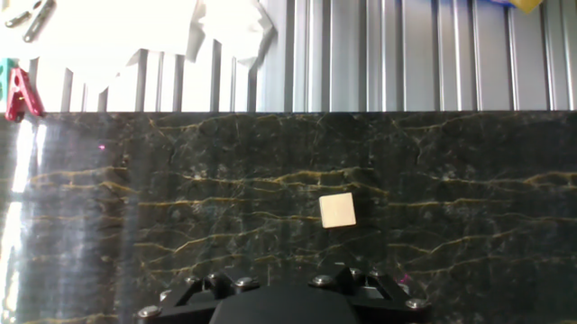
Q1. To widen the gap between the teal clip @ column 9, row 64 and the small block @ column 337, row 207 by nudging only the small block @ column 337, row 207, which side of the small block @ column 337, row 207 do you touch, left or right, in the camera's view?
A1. left

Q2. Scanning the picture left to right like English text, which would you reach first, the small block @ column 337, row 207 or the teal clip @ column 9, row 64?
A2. the teal clip

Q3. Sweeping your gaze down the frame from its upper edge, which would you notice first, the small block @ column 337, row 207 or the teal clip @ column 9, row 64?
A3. the teal clip

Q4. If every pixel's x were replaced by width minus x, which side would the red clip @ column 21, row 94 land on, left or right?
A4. right

